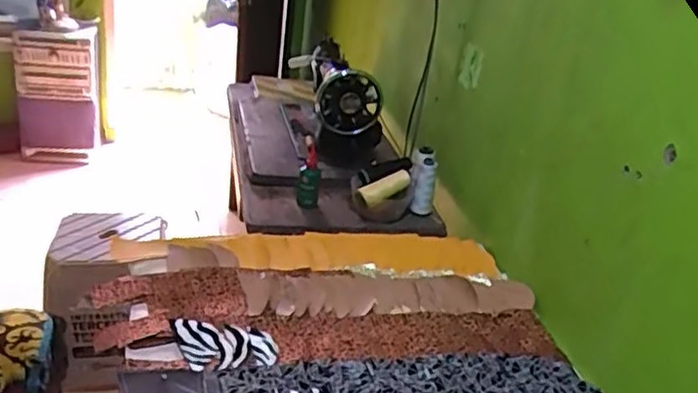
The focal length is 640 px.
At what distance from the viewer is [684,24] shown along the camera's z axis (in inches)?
29.08

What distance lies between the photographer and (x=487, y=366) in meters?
0.87

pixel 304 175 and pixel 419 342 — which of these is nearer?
pixel 419 342

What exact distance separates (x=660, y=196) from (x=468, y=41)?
2.194 ft

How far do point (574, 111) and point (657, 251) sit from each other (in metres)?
0.26

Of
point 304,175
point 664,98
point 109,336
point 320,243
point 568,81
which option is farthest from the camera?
point 304,175

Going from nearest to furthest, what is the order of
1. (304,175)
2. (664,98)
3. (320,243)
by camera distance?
(664,98) < (320,243) < (304,175)

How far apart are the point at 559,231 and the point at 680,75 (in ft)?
1.00

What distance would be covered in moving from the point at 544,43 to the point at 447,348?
509mm

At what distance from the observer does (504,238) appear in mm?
1166

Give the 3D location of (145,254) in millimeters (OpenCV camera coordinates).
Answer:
(-330, 93, 1037)

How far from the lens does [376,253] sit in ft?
3.79

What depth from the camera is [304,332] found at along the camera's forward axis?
2.969 ft

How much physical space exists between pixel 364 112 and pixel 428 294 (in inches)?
21.75

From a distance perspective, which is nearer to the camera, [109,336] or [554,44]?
[109,336]

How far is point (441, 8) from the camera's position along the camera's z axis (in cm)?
146.4

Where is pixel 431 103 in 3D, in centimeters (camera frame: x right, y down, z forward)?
(20.3, -22.7, 156.9)

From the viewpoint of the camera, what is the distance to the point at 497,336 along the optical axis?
0.95m

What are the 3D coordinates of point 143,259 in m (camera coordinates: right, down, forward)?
(-0.332, 0.101, 1.031)

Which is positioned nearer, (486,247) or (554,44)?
(554,44)

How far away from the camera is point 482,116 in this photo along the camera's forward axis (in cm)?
134.3

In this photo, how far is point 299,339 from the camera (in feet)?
2.93

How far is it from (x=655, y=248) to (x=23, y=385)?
1264mm
